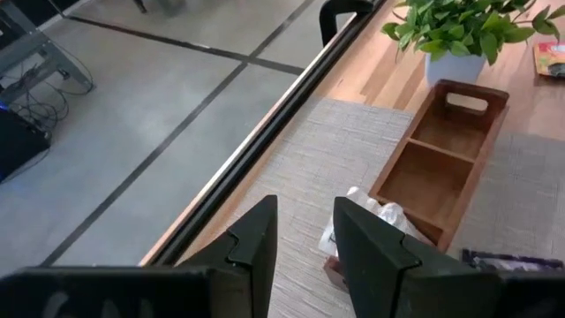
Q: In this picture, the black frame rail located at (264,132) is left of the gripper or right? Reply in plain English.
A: To center on the black frame rail located at (264,132), the arm must translate left.
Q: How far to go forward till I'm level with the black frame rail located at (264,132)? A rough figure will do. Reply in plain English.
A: Measured along the approach axis, the fingertips are short of the black frame rail located at (264,132) by 31 centimetres.
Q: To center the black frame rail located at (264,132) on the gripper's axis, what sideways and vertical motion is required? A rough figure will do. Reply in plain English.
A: The sideways and vertical offset from the gripper's axis to the black frame rail located at (264,132) is 4 centimetres left and 5 centimetres down.
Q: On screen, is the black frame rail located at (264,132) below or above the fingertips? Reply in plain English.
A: In the photo, the black frame rail located at (264,132) is above the fingertips.
